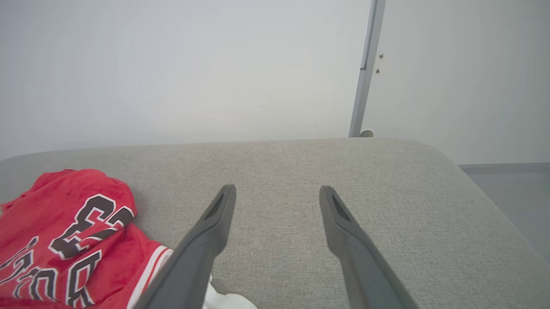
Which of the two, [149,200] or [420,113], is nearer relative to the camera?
[149,200]

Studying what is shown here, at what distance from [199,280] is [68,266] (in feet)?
0.791

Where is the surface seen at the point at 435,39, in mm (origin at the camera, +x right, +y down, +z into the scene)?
(427, -307, 552)

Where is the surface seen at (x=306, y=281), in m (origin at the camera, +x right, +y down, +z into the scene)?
(0.034, 0.135, 0.225)

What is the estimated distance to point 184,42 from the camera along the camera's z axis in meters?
0.487

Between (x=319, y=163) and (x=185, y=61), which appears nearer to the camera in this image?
(x=319, y=163)

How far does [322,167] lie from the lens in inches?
14.50

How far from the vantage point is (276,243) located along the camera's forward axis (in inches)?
10.11

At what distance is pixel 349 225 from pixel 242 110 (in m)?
0.532

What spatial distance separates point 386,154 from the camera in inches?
15.82

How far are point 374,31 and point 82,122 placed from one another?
81.7cm

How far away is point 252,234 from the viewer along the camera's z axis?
0.879ft

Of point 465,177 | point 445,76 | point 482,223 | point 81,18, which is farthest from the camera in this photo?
point 445,76

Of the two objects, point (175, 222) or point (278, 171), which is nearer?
point (175, 222)

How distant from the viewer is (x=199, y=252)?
7.2cm

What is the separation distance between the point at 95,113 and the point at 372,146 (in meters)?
0.711

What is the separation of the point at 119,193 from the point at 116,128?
0.414 m

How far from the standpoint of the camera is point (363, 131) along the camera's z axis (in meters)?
0.689

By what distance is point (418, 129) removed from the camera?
701mm

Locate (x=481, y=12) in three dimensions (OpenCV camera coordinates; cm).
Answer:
(53.4, -36.8, 51.7)

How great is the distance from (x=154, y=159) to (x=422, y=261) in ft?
1.492

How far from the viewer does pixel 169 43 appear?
487 millimetres

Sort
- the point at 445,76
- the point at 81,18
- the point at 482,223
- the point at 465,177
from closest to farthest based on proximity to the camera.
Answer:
the point at 482,223 → the point at 465,177 → the point at 81,18 → the point at 445,76
